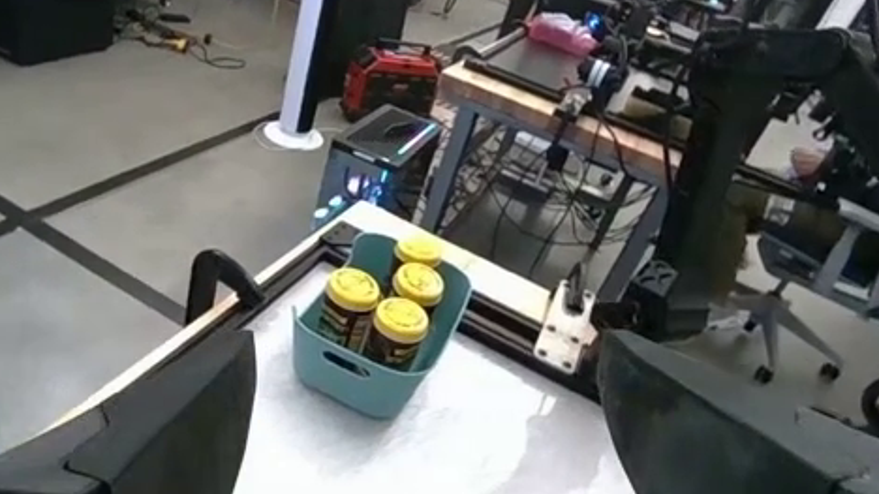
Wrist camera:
[INFO] the small jar near (350, 293) overall length (cm): 7
[INFO] the small jar near (350, 293) est. width (cm): 5
[INFO] depth reading for the small jar near (350, 293) (cm): 55
